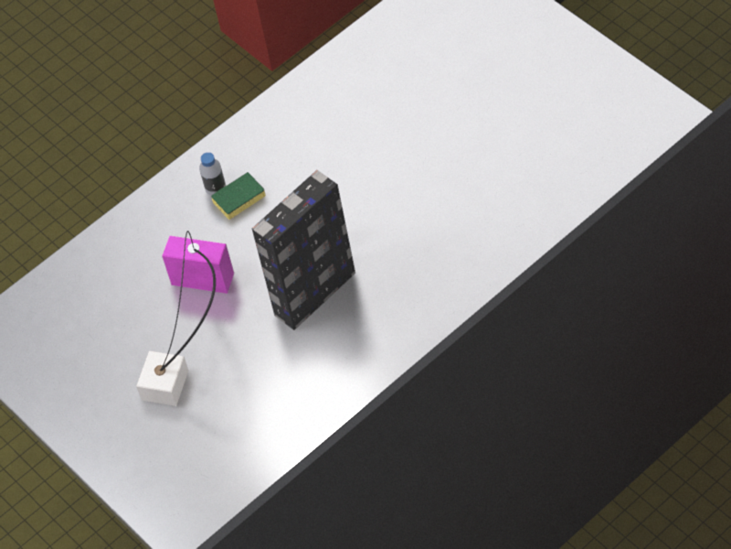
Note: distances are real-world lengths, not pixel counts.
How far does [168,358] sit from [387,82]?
858mm

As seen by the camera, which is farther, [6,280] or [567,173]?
[6,280]

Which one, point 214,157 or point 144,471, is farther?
point 214,157

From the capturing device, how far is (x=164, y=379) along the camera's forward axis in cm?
450.8

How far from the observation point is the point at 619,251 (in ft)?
14.89

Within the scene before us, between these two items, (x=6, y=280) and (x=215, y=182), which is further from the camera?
(x=6, y=280)

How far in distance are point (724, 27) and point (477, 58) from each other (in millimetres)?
1351

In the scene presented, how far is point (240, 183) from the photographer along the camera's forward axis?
481.4 cm

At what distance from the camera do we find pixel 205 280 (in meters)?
4.66

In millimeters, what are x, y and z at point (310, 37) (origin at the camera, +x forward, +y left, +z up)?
(6219, 154, 657)

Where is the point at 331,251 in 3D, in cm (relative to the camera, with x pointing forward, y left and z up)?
(454.7, 7.0, 4.7)

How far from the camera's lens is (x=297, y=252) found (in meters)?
4.45

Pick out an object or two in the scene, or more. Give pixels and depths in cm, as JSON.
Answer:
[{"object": "box", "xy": [304, 249], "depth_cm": 446.4}]

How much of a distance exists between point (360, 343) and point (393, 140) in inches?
20.79

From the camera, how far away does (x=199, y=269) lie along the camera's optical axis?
4.63 metres

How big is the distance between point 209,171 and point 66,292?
0.40 m

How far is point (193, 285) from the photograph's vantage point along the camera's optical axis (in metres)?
4.68

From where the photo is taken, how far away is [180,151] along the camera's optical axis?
6063 millimetres
